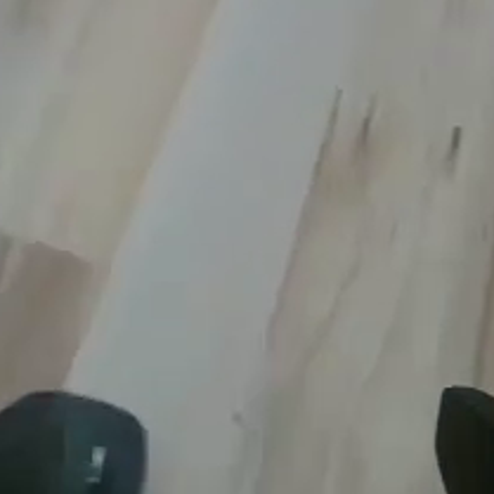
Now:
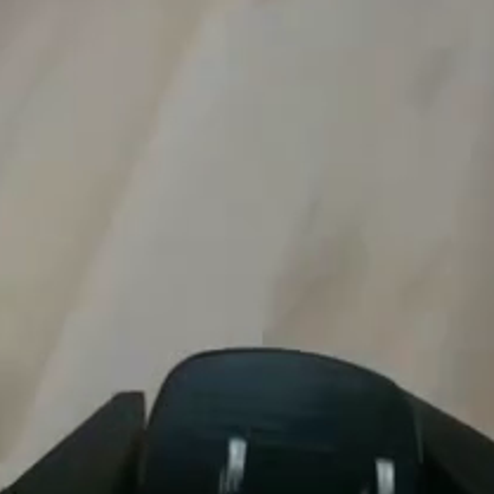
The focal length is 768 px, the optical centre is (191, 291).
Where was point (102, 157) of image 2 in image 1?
[158, 71]
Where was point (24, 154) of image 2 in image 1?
[92, 73]
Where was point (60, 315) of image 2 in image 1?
[129, 203]
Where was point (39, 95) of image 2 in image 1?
[101, 23]
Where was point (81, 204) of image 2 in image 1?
[142, 111]
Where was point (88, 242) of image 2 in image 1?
[149, 142]
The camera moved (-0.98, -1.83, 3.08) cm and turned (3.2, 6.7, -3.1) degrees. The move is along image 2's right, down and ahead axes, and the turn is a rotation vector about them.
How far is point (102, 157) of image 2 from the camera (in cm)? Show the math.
In image 1: (158, 71)
Lens distortion: small
Without the rotation = (158, 71) rotated by (-3.2, -6.7, 3.1) degrees = (79, 111)
Disparity in y = 111 − 157 = -46 px
Pixels from centre = 111 − 291 = -180 px
Depth = (focal length × move down − pixels from centre × move ahead) / disparity = (768 × (-1.83) − (-180) × 3.08) / (-46) = (-1405.44 − (-554.4)) / (-46) = -851.04 / (-46) = 18.5 cm
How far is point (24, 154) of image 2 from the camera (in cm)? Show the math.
In image 1: (92, 73)
Lens distortion: small
Without the rotation = (92, 73) rotated by (-3.2, -6.7, 3.1) degrees = (12, 107)
Disparity in y = 107 − 154 = -47 px
Pixels from centre = 107 − 291 = -184 px
Depth = (focal length × move down − pixels from centre × move ahead) / disparity = (768 × (-1.83) − (-184) × 3.08) / (-47) = (-1405.44 − (-566.72)) / (-47) = -838.72 / (-47) = 17.8 cm
